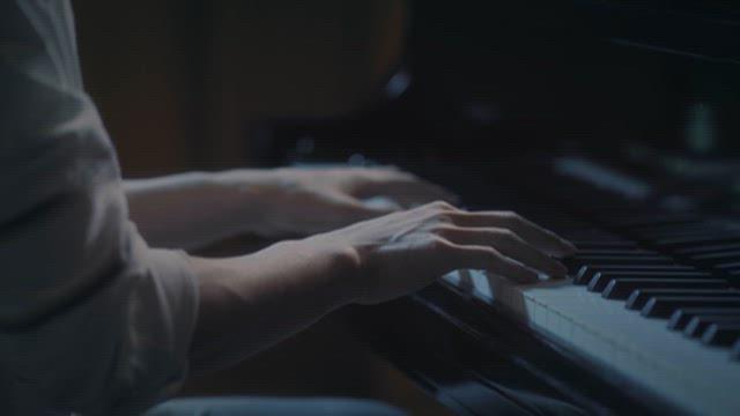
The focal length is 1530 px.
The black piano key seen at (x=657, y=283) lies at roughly 1.049 m from the camera.
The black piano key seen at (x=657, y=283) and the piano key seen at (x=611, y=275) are 0.033 m apart.
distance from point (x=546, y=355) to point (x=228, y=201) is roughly 0.440 m
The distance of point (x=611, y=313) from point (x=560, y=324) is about 0.039 m.
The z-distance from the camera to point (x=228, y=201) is 1.350 m.
